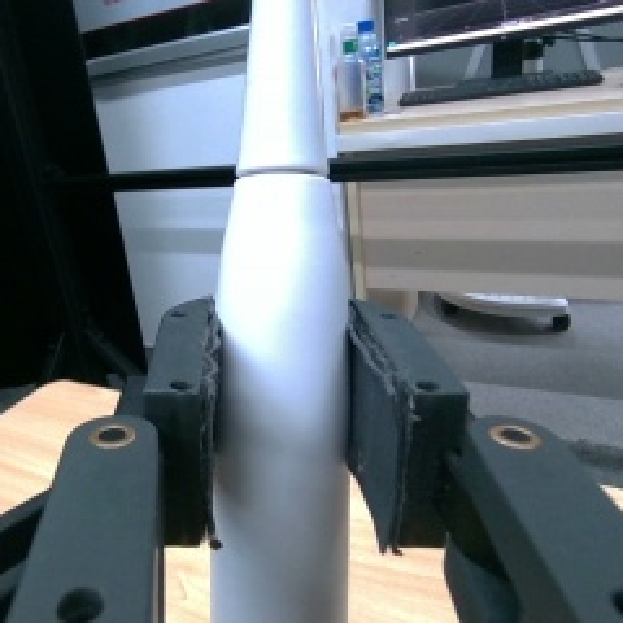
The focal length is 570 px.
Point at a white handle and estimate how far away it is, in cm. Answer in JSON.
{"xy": [279, 390], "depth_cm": 9.3}
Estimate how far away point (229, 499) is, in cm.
9.6
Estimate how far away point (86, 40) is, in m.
1.538
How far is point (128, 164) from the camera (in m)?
1.618
